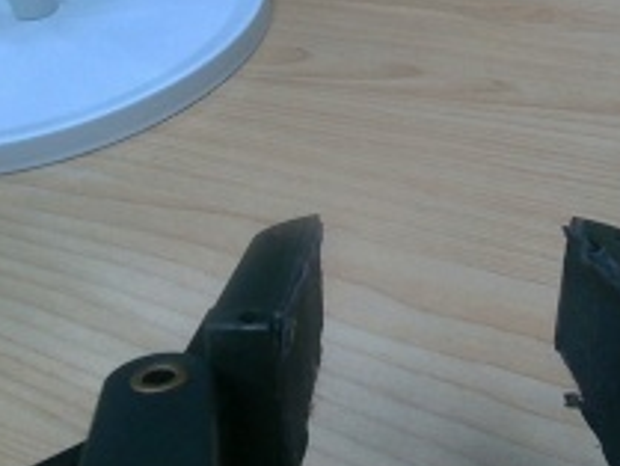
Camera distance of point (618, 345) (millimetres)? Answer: Approx. 78 mm.
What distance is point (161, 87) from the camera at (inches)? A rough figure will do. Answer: Approx. 10 in.
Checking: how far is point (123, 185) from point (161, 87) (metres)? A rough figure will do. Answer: Approx. 0.04 m.
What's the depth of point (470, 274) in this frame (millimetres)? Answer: Approx. 185 mm.
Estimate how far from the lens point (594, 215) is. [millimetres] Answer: Approx. 196 mm.
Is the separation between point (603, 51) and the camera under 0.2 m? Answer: No.
